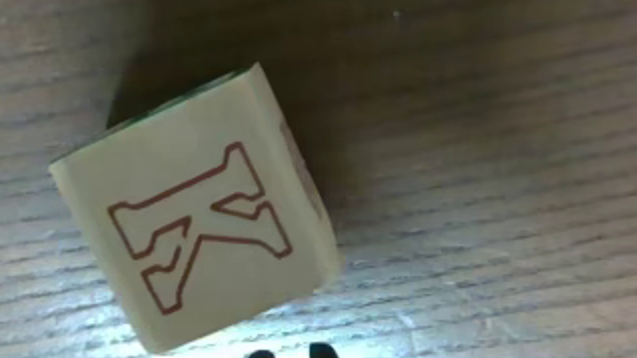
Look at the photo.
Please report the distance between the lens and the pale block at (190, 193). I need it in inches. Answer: 3.5 inches
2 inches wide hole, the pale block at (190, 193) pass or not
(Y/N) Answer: Y
